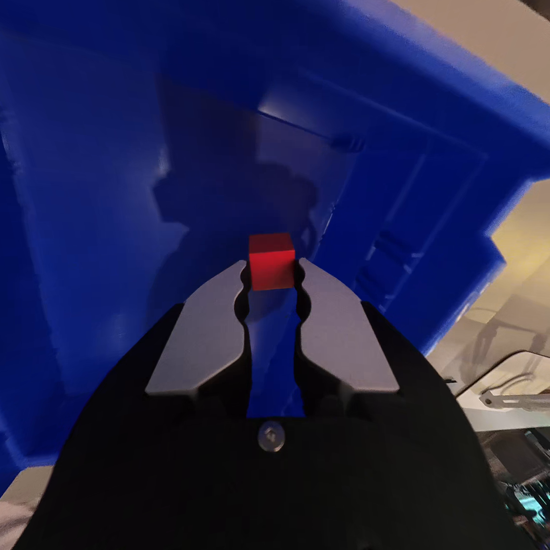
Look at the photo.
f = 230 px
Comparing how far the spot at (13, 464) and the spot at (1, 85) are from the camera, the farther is the spot at (13, 464).
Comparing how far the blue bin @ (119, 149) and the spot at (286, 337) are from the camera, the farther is the spot at (286, 337).
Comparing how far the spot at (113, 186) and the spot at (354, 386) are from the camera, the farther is the spot at (113, 186).
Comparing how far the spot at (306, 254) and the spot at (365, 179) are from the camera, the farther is the spot at (306, 254).
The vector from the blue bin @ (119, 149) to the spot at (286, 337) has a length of 7.2 in.
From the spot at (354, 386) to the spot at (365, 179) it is 4.7 in.
